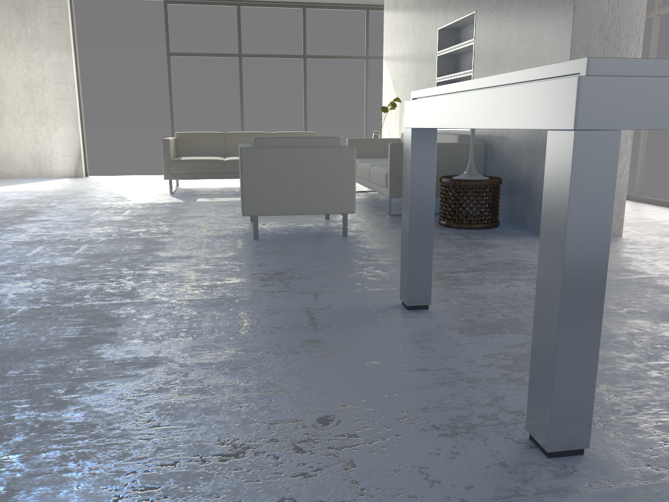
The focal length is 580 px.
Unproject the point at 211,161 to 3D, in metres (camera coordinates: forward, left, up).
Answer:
(6.34, 1.35, 0.98)

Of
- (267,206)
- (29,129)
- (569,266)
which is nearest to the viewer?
(569,266)

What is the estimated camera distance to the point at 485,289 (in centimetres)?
262

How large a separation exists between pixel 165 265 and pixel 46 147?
6237 mm

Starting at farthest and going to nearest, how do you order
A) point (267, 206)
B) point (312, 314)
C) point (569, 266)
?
point (267, 206) → point (312, 314) → point (569, 266)

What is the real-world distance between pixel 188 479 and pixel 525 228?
347 centimetres

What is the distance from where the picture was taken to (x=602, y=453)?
51.6 inches

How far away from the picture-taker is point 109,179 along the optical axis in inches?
318

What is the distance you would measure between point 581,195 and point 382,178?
3695 millimetres

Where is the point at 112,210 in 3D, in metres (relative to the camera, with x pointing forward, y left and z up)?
(5.12, 1.97, 0.36)

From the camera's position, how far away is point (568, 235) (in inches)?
46.4

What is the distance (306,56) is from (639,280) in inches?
274

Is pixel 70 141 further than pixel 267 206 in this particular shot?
Yes

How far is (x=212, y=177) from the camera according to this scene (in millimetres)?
6383

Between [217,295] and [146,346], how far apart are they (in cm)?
61

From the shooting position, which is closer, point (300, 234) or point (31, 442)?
point (31, 442)

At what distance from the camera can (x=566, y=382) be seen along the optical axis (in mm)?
1250

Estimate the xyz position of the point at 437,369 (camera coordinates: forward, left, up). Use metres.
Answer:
(1.76, -0.31, -0.36)

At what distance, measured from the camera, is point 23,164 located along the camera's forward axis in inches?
324

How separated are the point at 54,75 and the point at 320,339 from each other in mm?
7670

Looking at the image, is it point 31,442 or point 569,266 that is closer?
point 569,266

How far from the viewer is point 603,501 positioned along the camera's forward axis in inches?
45.0

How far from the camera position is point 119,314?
2288mm
